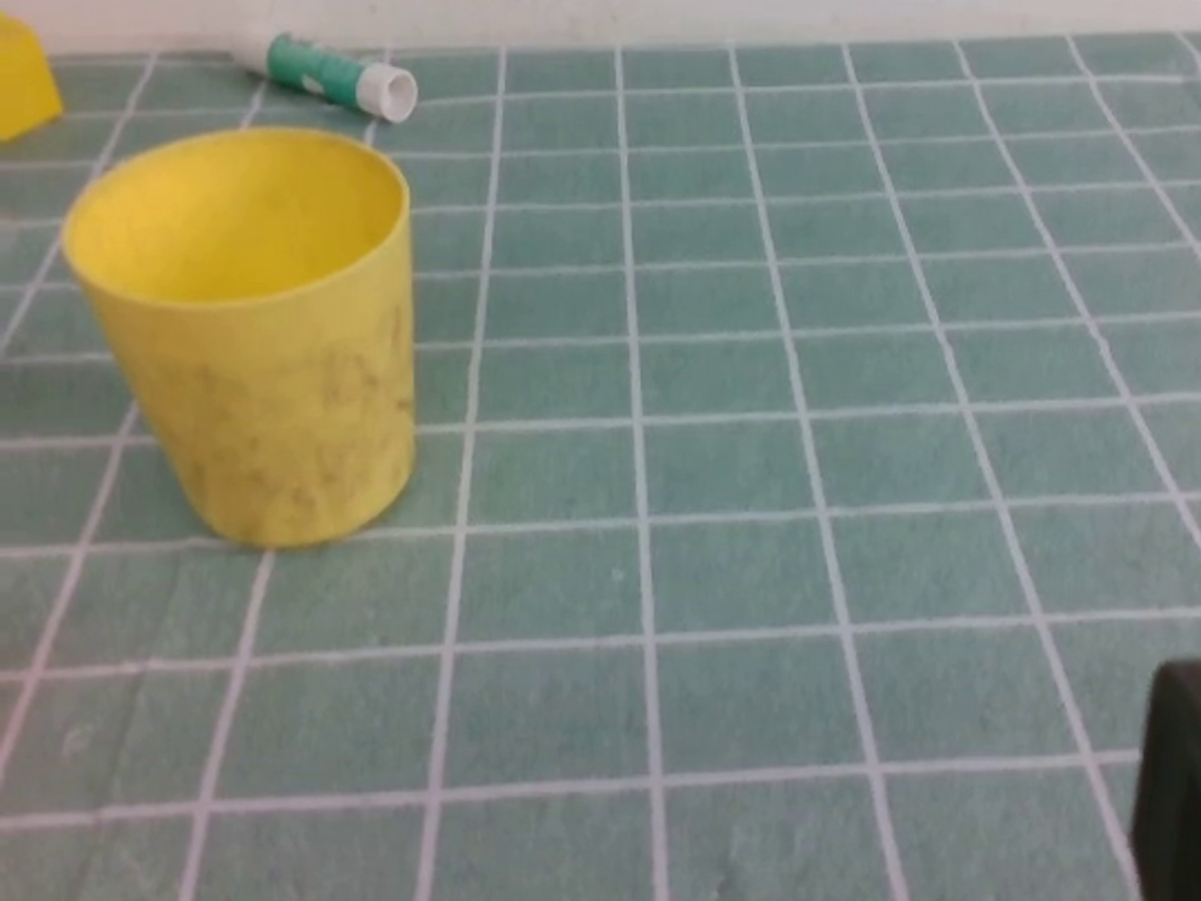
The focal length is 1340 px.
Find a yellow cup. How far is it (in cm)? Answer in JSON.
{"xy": [252, 343], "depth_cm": 29.9}
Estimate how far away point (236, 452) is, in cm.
32.3
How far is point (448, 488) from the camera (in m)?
0.376
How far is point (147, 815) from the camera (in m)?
0.293
